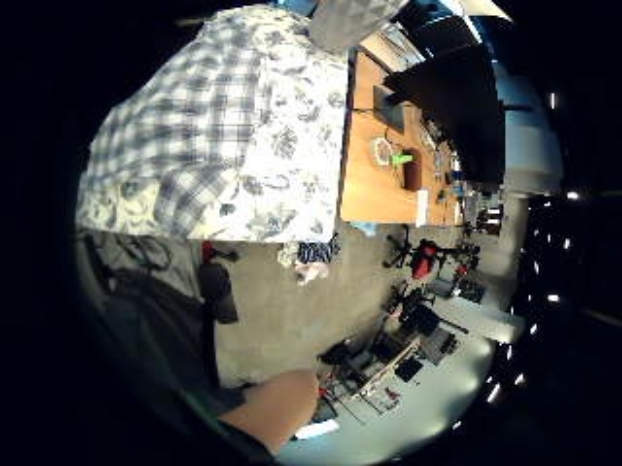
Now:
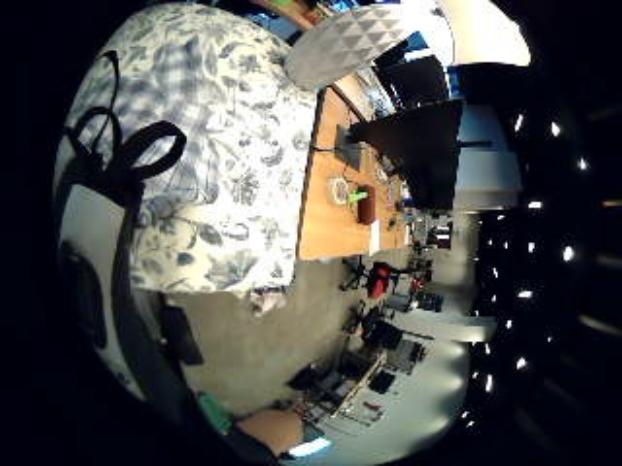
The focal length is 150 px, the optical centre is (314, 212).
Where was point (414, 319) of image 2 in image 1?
[453, 307]
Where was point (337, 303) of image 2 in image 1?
[380, 280]
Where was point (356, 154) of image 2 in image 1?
[398, 116]
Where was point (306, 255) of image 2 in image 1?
[348, 217]
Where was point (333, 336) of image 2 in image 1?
[371, 314]
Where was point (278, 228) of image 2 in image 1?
[318, 182]
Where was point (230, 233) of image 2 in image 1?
[271, 185]
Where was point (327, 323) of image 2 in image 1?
[368, 299]
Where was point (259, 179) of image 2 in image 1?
[297, 135]
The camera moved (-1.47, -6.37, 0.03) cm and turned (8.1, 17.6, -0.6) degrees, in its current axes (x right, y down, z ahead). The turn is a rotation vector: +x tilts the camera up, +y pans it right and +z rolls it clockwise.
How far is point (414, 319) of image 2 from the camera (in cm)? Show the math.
Match in image 1: (453, 307)
Lens distortion: too large to triangulate
Depth ≈ 329.2 cm
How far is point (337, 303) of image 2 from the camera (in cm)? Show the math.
Match in image 1: (380, 280)
Lens distortion: too large to triangulate
Depth ≈ 192.9 cm
